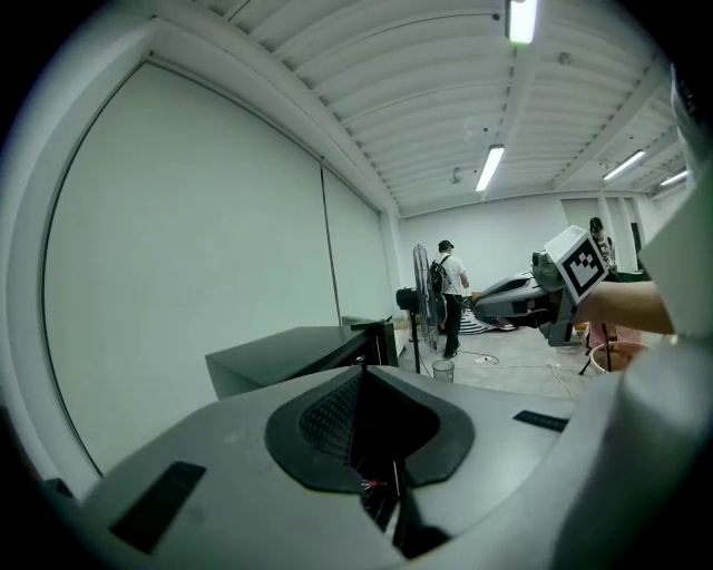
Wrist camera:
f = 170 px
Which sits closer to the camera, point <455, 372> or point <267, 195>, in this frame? Point <267, 195>.
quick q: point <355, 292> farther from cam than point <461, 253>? No.
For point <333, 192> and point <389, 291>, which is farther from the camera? Point <389, 291>.
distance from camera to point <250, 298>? Roughly 0.77 meters.
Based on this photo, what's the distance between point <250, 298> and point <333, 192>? Roughly 1.38 meters.
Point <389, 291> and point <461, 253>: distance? Roughly 1.82 meters.
